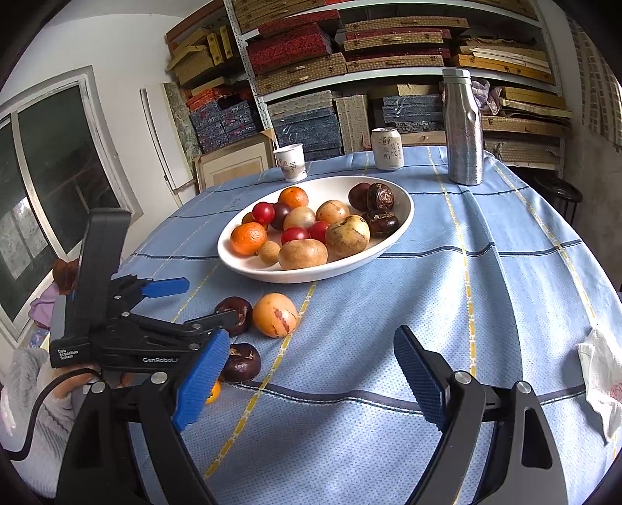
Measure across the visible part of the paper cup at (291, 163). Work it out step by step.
Physical size ≈ 6.0 cm
Opposite edges: (279, 167), (304, 160)
Size in the image = sqrt((304 - 279)^2 + (167 - 160)^2) = 26 px
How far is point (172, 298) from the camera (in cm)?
28.8
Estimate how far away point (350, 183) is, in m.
0.372
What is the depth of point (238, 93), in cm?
136.1
